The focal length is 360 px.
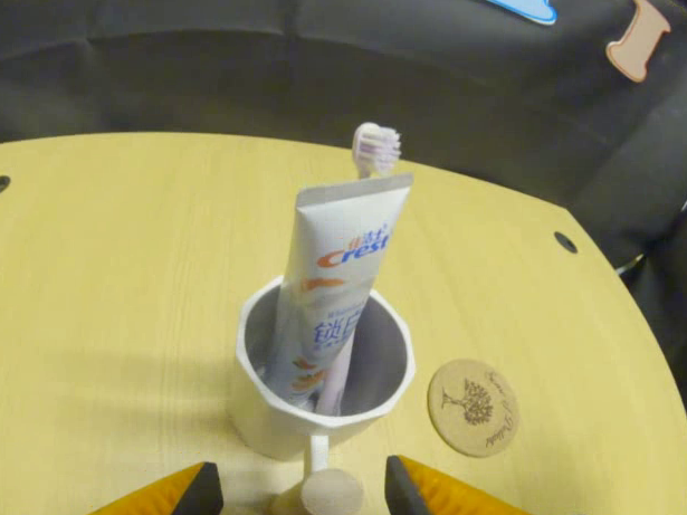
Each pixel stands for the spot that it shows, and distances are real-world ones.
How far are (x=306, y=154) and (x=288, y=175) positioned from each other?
0.273ft

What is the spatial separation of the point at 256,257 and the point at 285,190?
0.139 m

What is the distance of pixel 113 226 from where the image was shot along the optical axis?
0.313m

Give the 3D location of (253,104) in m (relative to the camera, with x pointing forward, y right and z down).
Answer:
(0.488, -0.128, -0.269)

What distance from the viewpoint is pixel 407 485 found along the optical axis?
10.8 centimetres

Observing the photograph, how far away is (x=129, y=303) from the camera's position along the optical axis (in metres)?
0.254

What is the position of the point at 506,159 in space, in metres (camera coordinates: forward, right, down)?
(0.614, 0.311, -0.222)

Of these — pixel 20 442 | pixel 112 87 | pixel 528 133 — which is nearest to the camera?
pixel 20 442

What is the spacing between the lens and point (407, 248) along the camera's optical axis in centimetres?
41.8

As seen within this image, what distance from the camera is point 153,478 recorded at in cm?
16.3

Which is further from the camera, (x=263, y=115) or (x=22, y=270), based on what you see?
(x=263, y=115)

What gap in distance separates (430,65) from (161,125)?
1.396 feet

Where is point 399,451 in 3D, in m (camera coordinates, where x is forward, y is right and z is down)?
(0.231, 0.047, 0.164)

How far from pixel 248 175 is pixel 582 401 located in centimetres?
52.3

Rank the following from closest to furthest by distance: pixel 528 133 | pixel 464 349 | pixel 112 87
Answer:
pixel 464 349, pixel 112 87, pixel 528 133

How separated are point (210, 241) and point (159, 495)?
0.918 ft

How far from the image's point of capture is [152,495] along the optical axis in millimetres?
86

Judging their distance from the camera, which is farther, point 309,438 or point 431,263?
point 431,263

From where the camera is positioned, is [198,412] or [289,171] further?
[289,171]

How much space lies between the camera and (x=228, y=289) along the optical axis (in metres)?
0.297

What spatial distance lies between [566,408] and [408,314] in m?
0.228

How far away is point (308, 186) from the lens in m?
0.457

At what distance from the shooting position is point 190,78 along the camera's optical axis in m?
0.434
